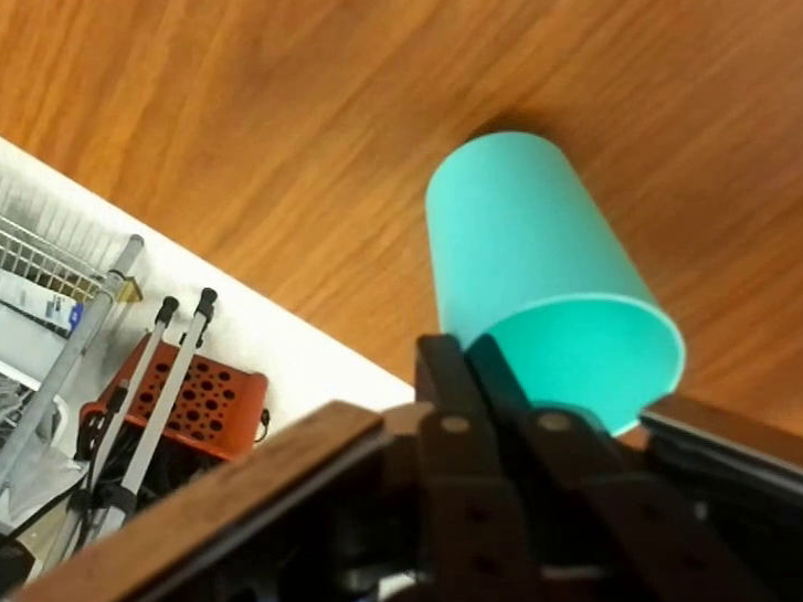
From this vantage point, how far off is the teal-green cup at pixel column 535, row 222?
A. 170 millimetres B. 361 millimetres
A.
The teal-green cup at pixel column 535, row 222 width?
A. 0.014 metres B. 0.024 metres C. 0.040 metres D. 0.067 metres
C.
